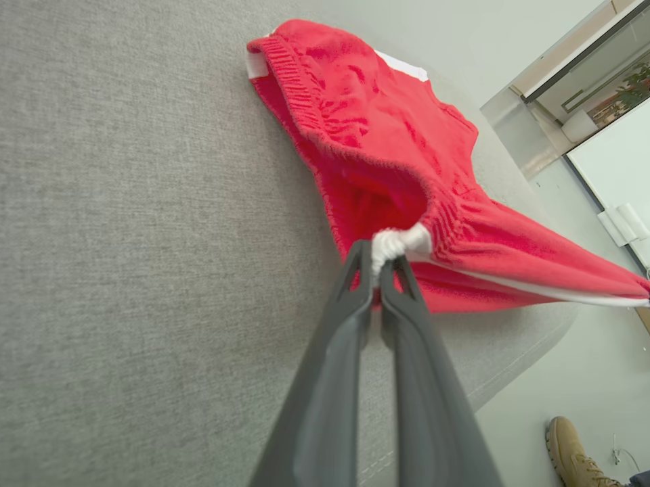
Assess if point (x=23, y=87) is at a larger distance from the camera than point (x=586, y=376). Answer: no
Depth estimate for point (x=575, y=97), please. Measure in cm. Leave out the unit. Answer: 366.1
From point (x=30, y=350), how far is point (x=23, y=87), in cm? Leave out the unit. Answer: 10.1
